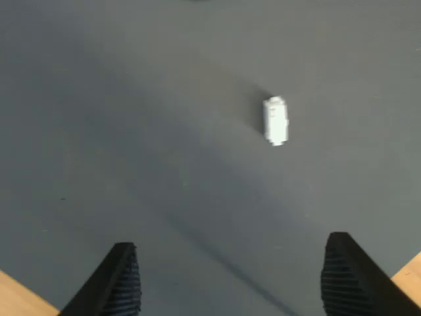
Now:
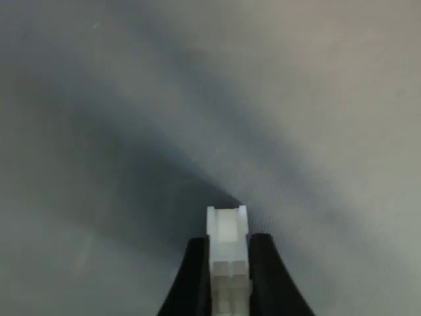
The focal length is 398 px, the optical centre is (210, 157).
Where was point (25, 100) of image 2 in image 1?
[184, 60]
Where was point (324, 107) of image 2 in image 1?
[313, 50]
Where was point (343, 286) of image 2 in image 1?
[334, 142]
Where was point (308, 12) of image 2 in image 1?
[301, 9]
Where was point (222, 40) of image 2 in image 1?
[267, 25]
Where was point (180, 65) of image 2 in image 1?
[249, 37]
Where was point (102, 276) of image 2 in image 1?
[215, 147]
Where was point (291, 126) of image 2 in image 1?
[300, 60]
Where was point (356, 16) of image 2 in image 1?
[321, 9]
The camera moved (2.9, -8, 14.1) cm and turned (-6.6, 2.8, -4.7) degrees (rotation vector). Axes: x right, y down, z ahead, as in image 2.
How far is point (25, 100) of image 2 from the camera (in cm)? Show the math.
Match in image 1: (184, 60)
Lens distortion: small
Corrected for the turn = (184, 60) rotated by (6.6, -2.8, 4.7) degrees = (173, 7)
Disparity in x = 173 - 25 = 148 px
Pixels from centre = 173 - 210 = -37 px
Depth = (focal length × move right - pixels from centre × move ahead) / disparity = (398 × 2.9 - (-37) × 14.1) / 148 = (1154.2 - (-521.7)) / 148 = 1675.9 / 148 = 11.3 cm
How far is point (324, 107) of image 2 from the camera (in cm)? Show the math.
Match in image 1: (313, 50)
Lens distortion: small
Corrected for the turn = (313, 50) rotated by (6.6, -2.8, 4.7) degrees = (306, 9)
Disparity in y = 9 - 107 = -98 px
Pixels from centre = 9 - 157 = -148 px
Depth = (focal length × move down - pixels from centre × move ahead) / disparity = (398 × (-8) - (-148) × 14.1) / (-98) = (-3184 - (-2086.8)) / (-98) = -1097.2 / (-98) = 11.2 cm
